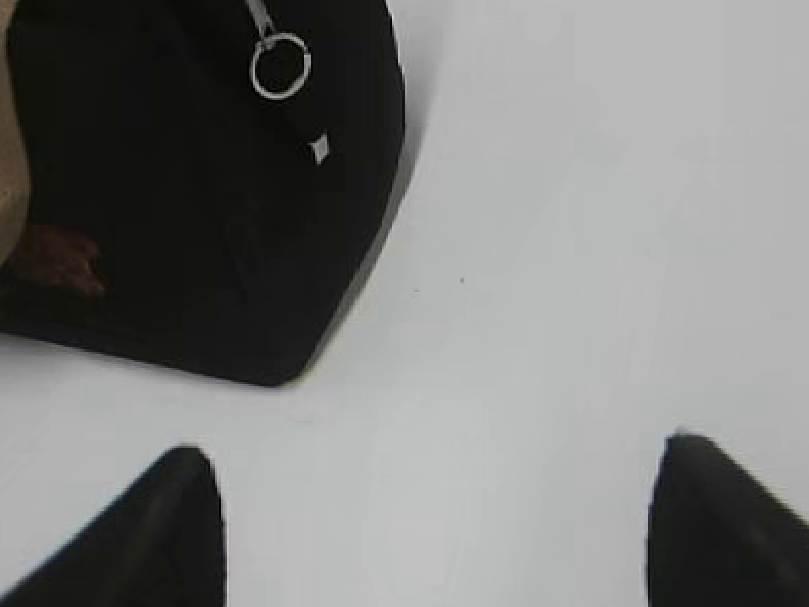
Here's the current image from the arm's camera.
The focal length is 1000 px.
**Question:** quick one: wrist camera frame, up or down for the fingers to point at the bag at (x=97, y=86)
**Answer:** up

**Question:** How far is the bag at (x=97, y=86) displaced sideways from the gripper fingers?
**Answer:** 97 millimeters to the left

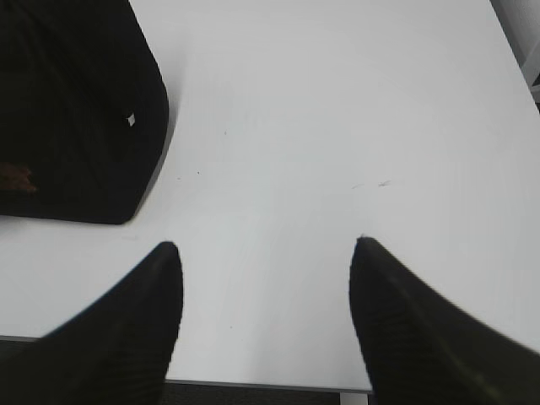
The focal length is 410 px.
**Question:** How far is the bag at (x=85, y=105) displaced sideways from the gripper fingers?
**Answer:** 131 millimeters to the left

